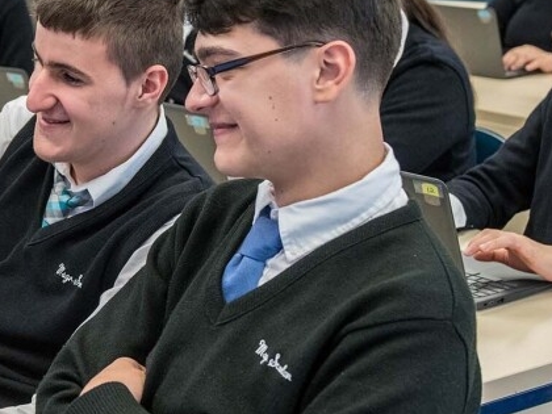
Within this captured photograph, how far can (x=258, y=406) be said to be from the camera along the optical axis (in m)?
1.41

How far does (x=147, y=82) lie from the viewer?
6.34ft

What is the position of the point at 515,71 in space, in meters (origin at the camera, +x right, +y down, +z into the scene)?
(0.79, -0.45, 4.62)

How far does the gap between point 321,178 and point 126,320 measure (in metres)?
0.32

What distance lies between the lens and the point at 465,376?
1.34m

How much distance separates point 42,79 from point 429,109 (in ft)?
4.20

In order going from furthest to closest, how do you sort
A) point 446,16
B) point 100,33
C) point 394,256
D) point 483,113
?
point 446,16 → point 483,113 → point 100,33 → point 394,256

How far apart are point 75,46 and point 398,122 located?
1235 millimetres

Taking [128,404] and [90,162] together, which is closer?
[128,404]

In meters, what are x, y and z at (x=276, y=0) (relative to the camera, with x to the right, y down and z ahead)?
(0.00, -0.22, 1.44)

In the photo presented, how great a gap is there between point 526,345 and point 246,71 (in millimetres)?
769

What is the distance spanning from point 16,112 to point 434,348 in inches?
40.6

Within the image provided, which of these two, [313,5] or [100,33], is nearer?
[313,5]

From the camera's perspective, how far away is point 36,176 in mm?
2049

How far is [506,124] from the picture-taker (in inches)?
154

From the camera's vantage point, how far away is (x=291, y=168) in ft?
4.80

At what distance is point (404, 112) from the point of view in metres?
3.00

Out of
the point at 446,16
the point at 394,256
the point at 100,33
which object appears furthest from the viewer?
the point at 446,16

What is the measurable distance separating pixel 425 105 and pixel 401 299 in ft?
5.61

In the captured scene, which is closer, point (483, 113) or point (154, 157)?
point (154, 157)

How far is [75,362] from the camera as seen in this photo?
1651mm

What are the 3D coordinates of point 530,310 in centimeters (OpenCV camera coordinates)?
(39, 16, 219)

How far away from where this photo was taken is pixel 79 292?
1.91m
